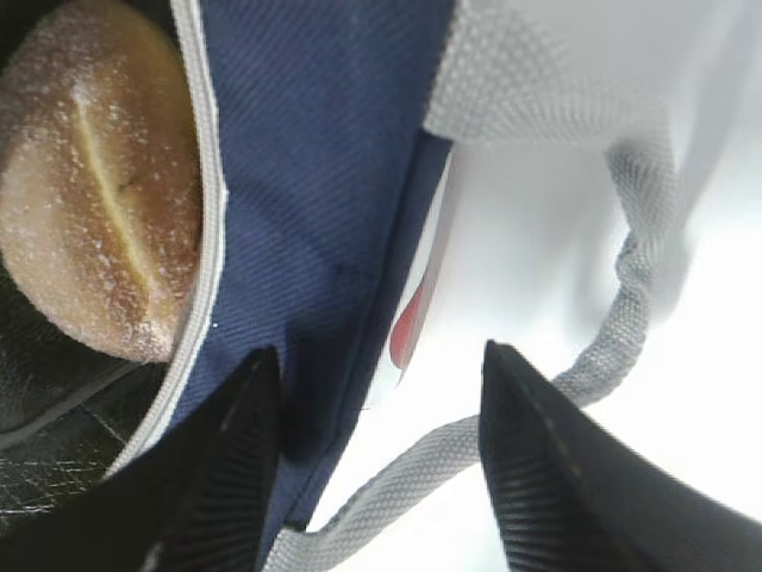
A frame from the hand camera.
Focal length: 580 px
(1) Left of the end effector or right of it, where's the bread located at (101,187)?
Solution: left
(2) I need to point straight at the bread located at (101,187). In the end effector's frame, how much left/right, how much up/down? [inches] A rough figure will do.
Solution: 3 in left and 1 in up
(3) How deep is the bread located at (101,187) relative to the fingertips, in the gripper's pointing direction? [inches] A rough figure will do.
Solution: about 2 in
